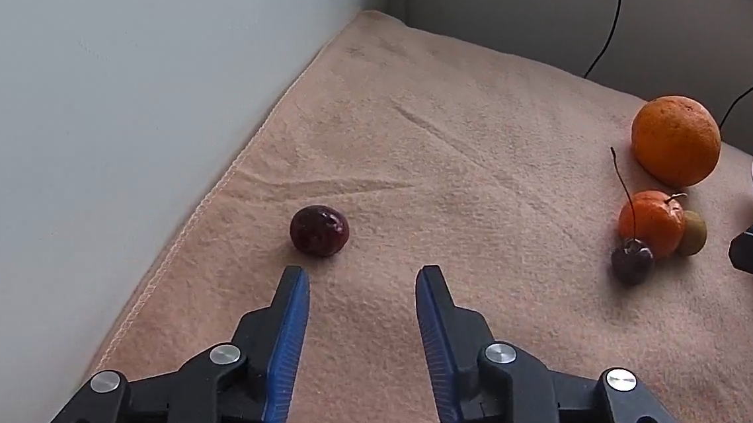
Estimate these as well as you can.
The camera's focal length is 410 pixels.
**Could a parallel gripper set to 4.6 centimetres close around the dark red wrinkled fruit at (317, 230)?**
yes

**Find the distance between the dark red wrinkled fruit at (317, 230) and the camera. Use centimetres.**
15.9

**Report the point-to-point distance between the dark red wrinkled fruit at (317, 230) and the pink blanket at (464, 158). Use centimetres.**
10.4

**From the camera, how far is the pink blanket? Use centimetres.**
22.5

